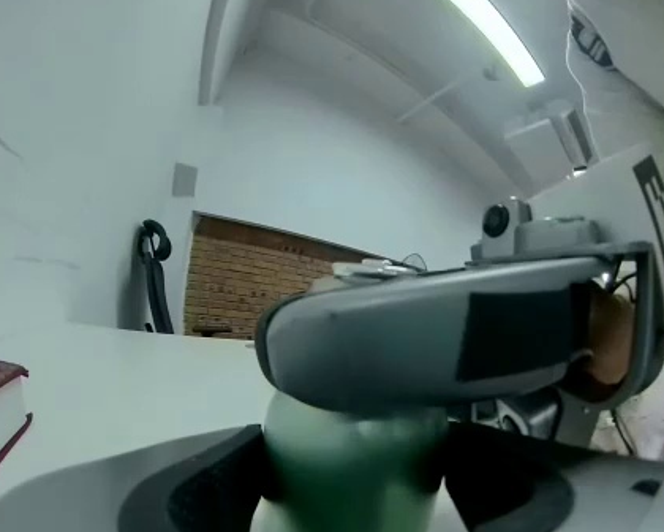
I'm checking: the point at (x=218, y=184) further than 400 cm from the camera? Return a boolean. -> false
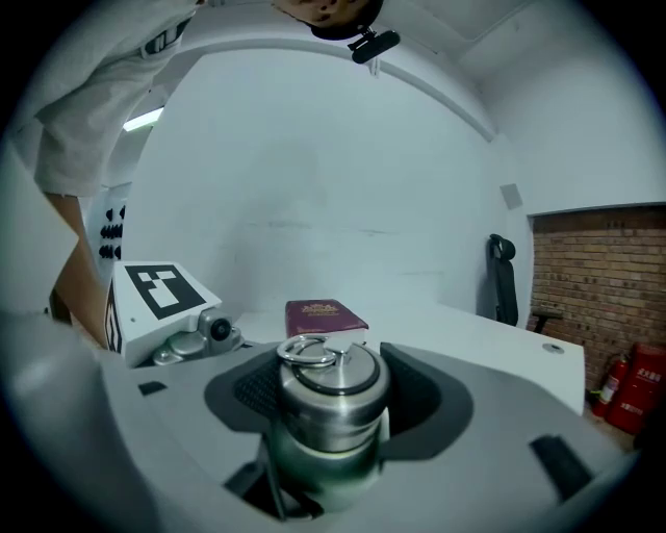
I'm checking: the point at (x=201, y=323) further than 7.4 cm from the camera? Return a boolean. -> true
